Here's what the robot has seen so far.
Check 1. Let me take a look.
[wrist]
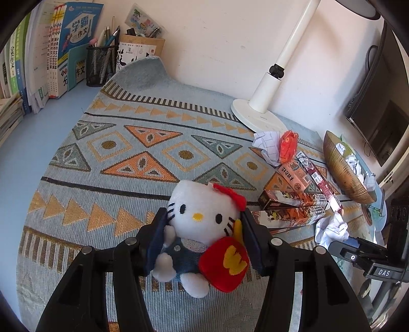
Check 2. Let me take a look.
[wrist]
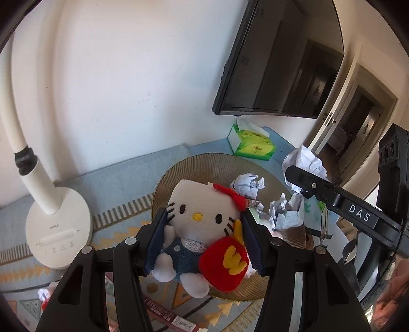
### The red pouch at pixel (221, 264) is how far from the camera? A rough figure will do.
3 in.

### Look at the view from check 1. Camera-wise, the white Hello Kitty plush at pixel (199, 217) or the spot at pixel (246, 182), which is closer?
The white Hello Kitty plush at pixel (199, 217).

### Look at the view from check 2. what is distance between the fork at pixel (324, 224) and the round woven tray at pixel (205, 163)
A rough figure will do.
11 in.

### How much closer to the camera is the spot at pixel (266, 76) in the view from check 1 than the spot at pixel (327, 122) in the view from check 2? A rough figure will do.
37 in.

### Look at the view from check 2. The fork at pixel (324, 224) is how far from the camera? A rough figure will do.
10 in.

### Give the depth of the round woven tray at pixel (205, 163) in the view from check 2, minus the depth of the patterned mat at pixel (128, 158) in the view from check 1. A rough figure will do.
6 in.

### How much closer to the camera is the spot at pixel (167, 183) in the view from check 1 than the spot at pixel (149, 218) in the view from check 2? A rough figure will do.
4 in.

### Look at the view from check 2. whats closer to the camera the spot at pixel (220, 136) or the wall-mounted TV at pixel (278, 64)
The wall-mounted TV at pixel (278, 64).

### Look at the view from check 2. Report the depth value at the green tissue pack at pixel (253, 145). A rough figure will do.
18 in.

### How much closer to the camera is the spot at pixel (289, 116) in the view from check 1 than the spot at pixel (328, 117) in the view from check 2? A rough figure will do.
29 in.

